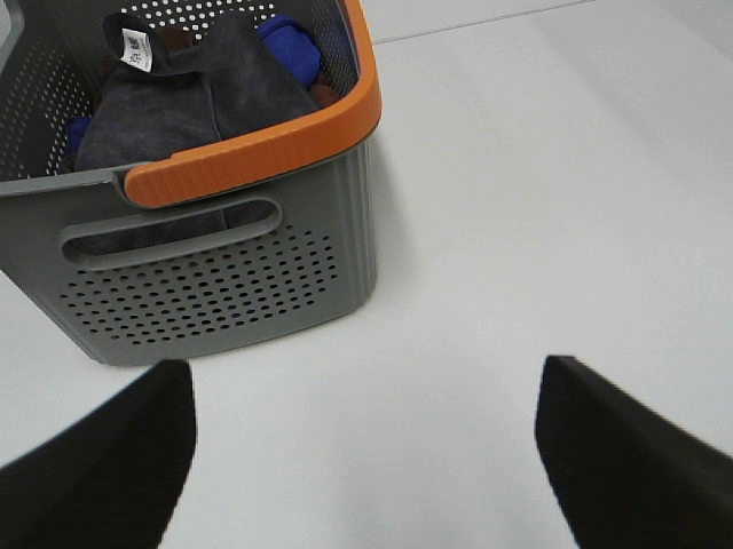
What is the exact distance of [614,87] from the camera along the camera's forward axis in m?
0.609

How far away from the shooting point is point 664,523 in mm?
76

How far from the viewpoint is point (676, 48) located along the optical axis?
0.648 m

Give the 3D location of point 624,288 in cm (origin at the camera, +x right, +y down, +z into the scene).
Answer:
(19.9, 3.0, 43.6)

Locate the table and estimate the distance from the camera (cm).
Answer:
(515, 206), 50.5 cm

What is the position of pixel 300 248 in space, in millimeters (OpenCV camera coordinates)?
(-41, 0, 359)

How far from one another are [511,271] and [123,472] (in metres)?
0.400

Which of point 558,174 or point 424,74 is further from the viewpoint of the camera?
point 424,74

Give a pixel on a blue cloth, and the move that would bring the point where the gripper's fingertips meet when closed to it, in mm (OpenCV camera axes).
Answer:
[292, 47], offset (-68, -224, 420)

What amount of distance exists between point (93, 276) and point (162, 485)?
0.265 metres

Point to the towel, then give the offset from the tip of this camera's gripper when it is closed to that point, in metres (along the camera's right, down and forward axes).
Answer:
(196, 109), offset (-0.145, -0.153, 0.369)

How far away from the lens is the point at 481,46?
27.07 inches

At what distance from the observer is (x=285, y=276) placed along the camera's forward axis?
14.74 inches

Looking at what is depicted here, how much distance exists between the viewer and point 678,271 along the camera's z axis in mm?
443

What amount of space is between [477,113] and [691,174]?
0.209 m

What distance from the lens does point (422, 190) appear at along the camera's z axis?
0.529m

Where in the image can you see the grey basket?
(230, 292)

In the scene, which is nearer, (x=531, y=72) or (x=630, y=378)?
(x=630, y=378)

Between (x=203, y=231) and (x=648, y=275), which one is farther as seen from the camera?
(x=648, y=275)

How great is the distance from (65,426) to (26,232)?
16.8cm

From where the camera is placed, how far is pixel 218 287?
1.195 feet
